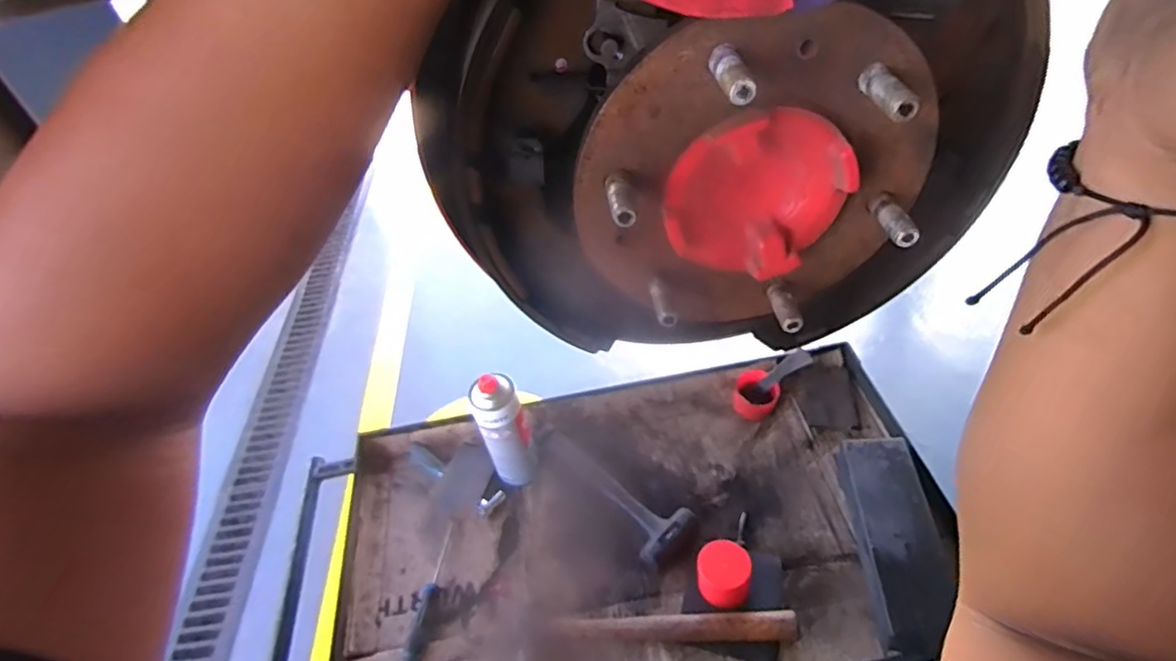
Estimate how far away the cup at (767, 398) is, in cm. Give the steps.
Edges: (756, 368), (756, 421)
True size ≈ 8.4 cm
Apparent size = 421 − 368 = 53 px
Focal length ≈ 600 px
Depth = focal length × true size ÷ apparent size = 600 × 8.4 ÷ 53 = 95.1 cm
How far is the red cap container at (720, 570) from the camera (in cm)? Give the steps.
Edges: (723, 538), (723, 609)
True size ≈ 9.2 cm
Apparent size = 609 − 538 = 71 px
Depth = focal length × true size ÷ apparent size = 600 × 9.2 ÷ 71 = 77.7 cm
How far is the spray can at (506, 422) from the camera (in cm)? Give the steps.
Edges: (482, 375), (528, 483)
True size ≈ 17.0 cm
Apparent size = √((528 − 482)² + (483 − 375)²) = 117 px
Depth = focal length × true size ÷ apparent size = 600 × 17.0 ÷ 117 = 87.2 cm
